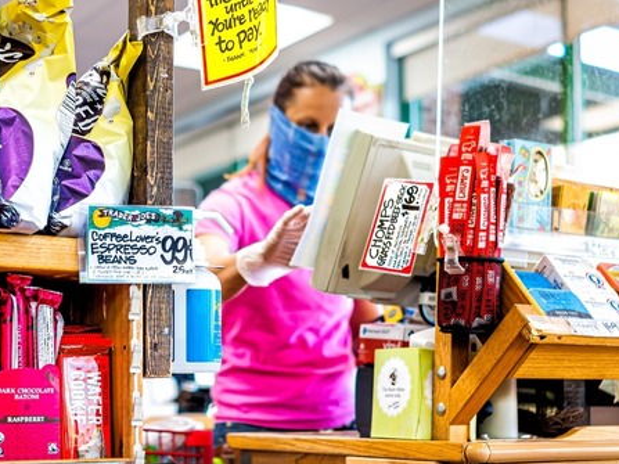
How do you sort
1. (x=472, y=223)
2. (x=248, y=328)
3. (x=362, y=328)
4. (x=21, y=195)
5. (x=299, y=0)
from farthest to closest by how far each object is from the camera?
(x=299, y=0)
(x=248, y=328)
(x=362, y=328)
(x=472, y=223)
(x=21, y=195)

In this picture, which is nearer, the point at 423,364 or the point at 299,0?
the point at 423,364

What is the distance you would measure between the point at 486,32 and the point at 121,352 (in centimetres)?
140

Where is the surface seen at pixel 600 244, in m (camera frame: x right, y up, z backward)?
(0.68, -0.03, -2.45)

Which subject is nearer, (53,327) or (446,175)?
(53,327)

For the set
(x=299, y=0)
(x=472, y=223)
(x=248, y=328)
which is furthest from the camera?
(x=299, y=0)

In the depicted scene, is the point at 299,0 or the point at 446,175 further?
the point at 299,0

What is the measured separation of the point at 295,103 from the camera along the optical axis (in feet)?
10.9

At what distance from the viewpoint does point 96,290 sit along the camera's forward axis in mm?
1821

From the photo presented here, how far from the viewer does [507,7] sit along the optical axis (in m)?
2.74

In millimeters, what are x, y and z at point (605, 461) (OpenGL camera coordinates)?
(581, -451, -2061)

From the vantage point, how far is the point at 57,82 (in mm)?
1664

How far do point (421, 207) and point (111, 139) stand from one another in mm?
739

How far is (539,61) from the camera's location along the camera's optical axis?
275cm

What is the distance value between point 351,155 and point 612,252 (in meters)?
0.67

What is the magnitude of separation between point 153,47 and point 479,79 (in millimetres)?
1033

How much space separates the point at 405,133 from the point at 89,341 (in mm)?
1033

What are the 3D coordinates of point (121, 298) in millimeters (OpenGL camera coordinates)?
(-311, -110, -1707)

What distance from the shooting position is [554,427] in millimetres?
2118

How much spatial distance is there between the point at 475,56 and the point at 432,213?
0.55 metres

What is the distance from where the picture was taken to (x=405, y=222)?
2.21m

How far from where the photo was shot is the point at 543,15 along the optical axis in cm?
283

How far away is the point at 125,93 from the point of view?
179 centimetres
